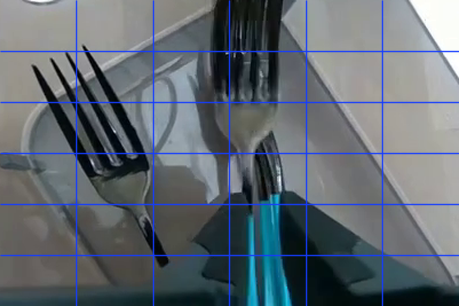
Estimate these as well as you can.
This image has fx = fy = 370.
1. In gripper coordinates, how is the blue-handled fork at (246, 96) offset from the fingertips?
3 mm left / 31 mm up / 20 mm forward
